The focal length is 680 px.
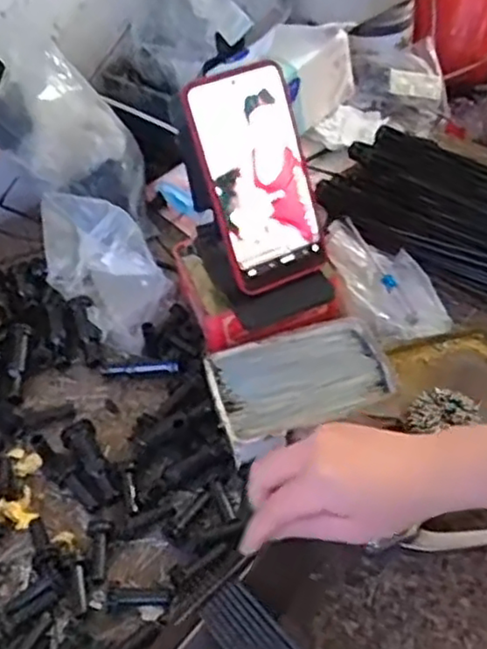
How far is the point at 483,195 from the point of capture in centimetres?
61.9

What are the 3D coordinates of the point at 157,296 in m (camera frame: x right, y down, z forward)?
(-0.076, -0.026, 0.607)

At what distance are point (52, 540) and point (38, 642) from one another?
66mm

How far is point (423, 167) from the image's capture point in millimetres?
644

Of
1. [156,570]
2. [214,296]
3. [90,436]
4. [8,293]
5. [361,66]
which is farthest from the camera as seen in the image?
[361,66]

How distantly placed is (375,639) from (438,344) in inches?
9.43

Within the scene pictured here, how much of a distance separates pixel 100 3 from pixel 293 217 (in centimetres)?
40.6

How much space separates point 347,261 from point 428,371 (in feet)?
0.390

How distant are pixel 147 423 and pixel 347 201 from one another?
284 millimetres

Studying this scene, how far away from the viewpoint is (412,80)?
767 mm

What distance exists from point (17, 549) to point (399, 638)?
25.2cm

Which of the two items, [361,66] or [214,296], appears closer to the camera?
[214,296]

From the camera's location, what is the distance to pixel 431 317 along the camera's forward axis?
560mm

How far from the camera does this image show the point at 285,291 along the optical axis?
1.765ft

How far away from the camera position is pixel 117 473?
19.25 inches

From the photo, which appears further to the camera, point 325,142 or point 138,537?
point 325,142

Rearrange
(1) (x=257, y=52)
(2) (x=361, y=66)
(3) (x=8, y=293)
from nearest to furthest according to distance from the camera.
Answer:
(3) (x=8, y=293) < (1) (x=257, y=52) < (2) (x=361, y=66)

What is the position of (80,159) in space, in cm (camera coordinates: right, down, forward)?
(-15.2, -15.5, 63.1)

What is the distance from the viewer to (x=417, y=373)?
0.539 m

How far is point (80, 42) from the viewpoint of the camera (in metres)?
0.761

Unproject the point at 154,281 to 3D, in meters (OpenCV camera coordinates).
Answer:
(-0.079, -0.039, 0.608)

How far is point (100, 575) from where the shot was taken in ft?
1.451

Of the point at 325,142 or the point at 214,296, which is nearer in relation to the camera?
the point at 214,296
